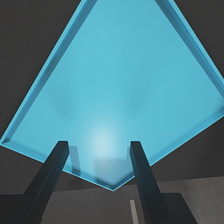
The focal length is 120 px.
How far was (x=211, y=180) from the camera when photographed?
114.6 cm

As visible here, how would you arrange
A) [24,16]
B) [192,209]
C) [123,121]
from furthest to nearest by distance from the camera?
[192,209] > [123,121] > [24,16]

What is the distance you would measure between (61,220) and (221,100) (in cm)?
258.3

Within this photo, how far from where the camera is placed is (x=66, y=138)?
0.170 m

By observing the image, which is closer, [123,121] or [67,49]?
[67,49]

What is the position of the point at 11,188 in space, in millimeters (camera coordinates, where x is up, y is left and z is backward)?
(-142, 186, -225)

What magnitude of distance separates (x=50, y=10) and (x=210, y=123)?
219 mm

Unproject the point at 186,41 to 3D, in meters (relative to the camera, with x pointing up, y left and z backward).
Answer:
(0.069, -0.072, -0.119)

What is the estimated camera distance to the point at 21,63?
4.82 inches

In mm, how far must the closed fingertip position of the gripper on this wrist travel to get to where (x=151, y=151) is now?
96

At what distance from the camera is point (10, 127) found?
14.7cm

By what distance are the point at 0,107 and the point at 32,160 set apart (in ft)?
0.317

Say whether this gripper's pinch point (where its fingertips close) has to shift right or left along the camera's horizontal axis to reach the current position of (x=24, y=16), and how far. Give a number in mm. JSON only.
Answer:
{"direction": "left", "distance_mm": 60}

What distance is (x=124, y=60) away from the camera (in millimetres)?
124

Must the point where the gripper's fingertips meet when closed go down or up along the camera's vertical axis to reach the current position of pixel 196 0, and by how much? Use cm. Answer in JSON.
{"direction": "up", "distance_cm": 13.9}

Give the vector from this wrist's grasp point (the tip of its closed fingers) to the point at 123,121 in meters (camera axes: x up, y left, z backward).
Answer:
(0.028, -0.030, -0.021)

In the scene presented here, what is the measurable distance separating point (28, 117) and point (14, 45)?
0.257 feet

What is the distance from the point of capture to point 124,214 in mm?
1914

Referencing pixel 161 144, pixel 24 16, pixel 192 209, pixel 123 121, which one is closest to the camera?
pixel 24 16

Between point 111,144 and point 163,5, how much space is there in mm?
165

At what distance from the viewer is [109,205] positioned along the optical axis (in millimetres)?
1747

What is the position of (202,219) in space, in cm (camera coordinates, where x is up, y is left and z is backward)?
(-79.8, -67.3, -91.0)

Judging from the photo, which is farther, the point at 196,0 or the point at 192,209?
the point at 192,209

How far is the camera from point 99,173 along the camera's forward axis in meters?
0.215

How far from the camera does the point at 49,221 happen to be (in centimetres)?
187.1

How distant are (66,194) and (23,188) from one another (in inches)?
64.33
